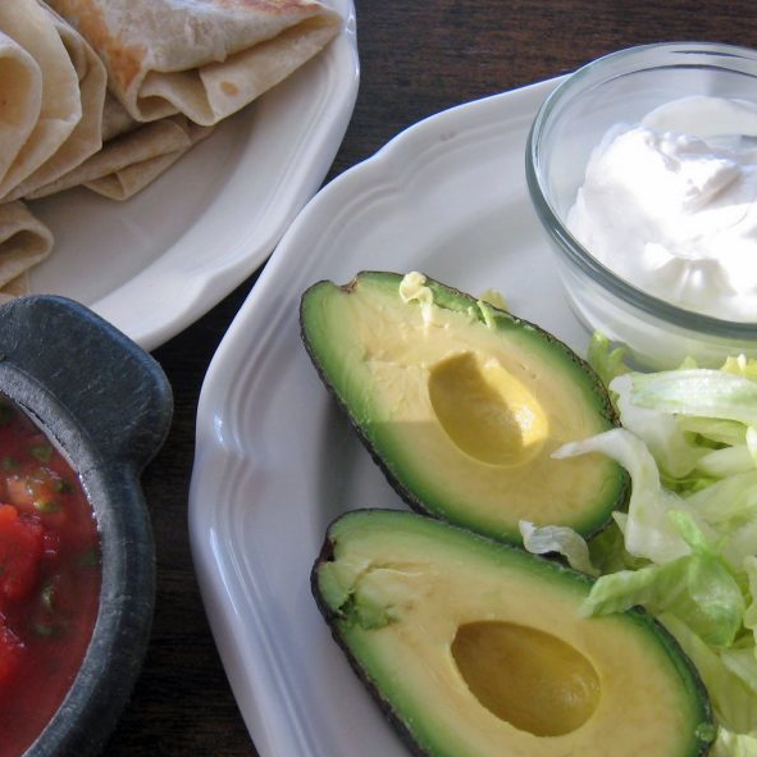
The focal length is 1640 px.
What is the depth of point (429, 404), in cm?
40.5
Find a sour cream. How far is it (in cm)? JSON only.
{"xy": [716, 214], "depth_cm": 42.6}
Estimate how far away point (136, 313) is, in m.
0.441
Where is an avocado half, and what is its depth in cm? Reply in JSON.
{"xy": [512, 675], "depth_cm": 37.9}
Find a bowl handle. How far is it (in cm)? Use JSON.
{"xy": [85, 370], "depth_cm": 37.2}
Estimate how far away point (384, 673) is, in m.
0.361
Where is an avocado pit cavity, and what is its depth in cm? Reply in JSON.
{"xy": [527, 676], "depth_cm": 37.8}
